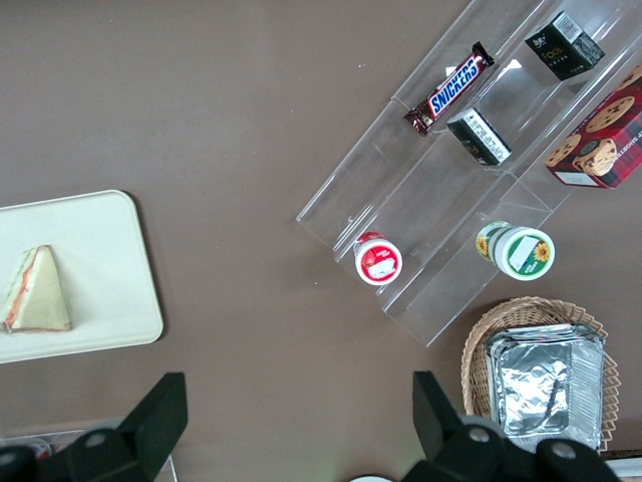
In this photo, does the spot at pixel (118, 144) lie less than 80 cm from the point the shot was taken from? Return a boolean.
True
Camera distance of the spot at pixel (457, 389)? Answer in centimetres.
Its depth is about 68.0 cm.
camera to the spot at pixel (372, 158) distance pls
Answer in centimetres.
That's 58.5 cm.
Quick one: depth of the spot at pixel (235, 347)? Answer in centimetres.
The depth is 64.4 cm.
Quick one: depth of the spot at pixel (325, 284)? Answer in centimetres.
That's 62.1 cm.
